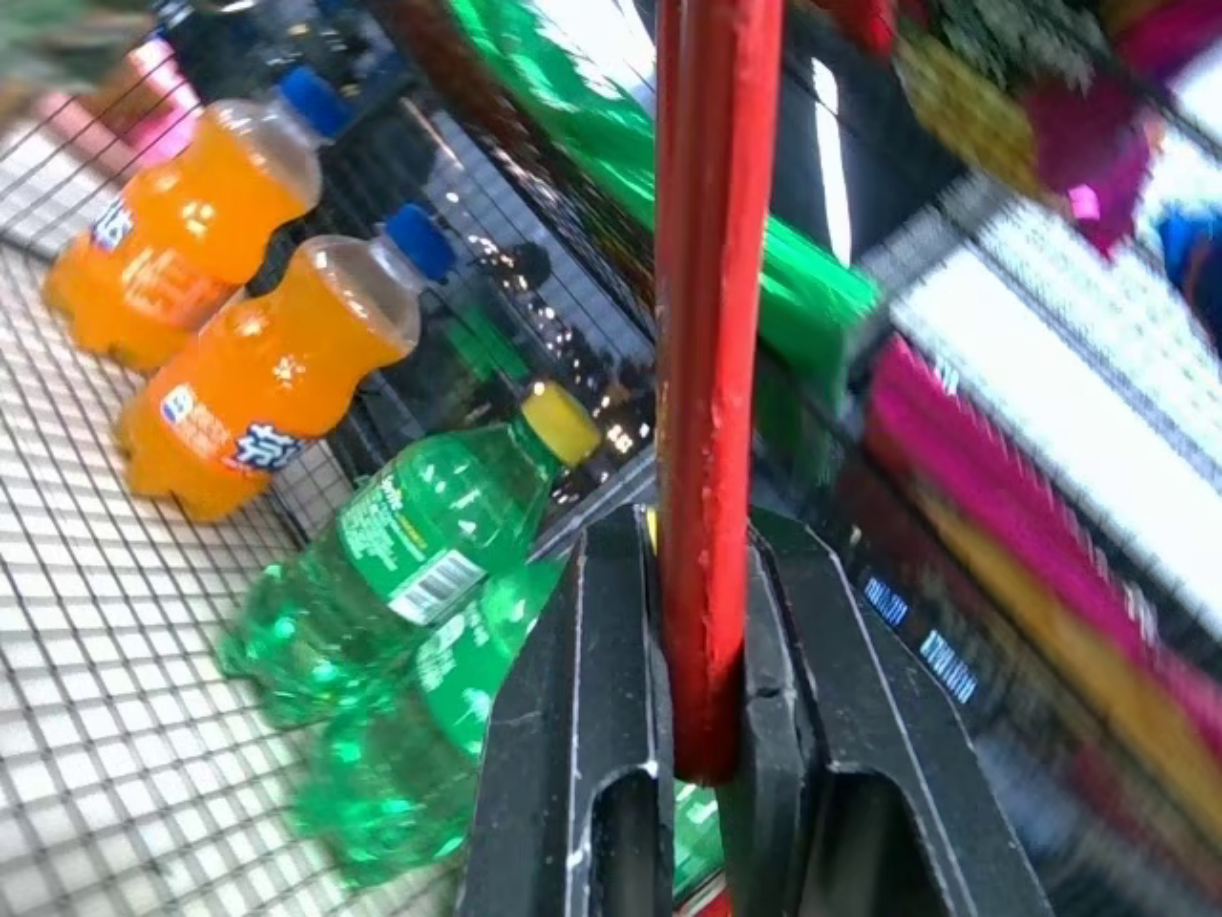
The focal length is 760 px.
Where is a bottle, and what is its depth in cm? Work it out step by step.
Pixel: (172, 249)
Edge pixels: (77, 345), (328, 85)
Apparent size = sqrt((328 - 77)^2 + (345 - 85)^2) = 361 px
Physical size: about 16.2 cm
Distance from the camera = focal length * physical size / apparent size = 760 * 16.2 / 361 = 34.1 cm
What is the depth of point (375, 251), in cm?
29.5
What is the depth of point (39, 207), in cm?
37.2
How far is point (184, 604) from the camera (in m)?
0.282
